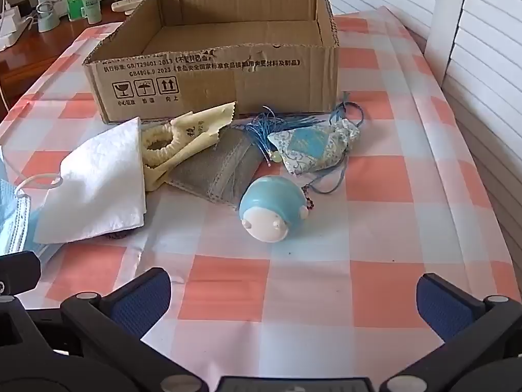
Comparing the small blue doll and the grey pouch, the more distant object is the grey pouch.
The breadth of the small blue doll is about 0.046 meters.
